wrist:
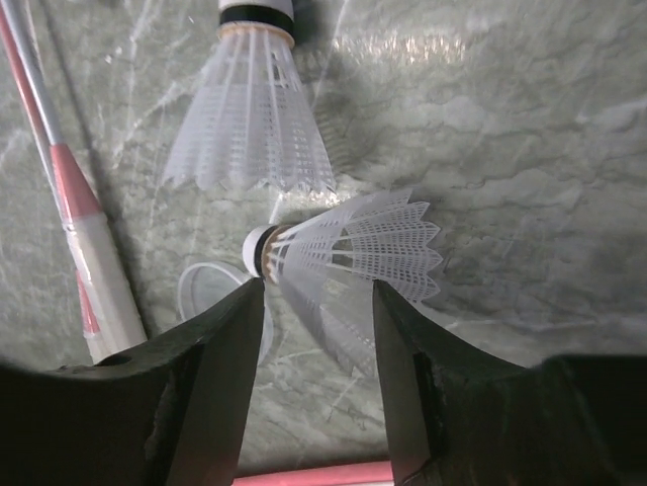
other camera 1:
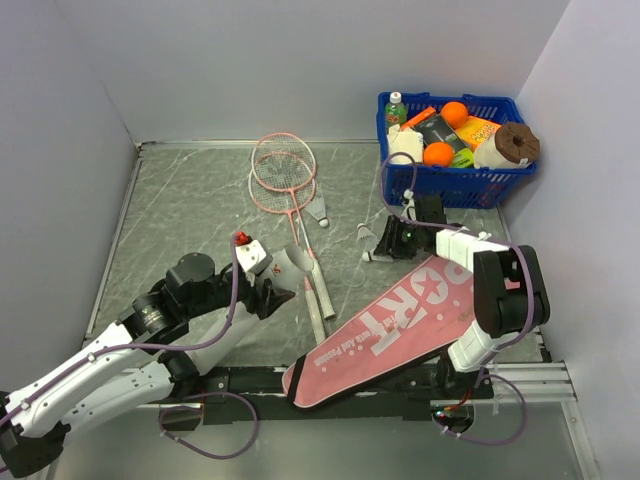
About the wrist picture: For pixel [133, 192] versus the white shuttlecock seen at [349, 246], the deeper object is pixel [133, 192].
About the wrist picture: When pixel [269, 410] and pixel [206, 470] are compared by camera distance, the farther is pixel [269, 410].
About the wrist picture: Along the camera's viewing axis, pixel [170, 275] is 24.3 cm out.
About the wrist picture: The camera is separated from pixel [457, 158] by 13.7 cm.
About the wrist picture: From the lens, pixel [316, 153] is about 13.5 cm away.
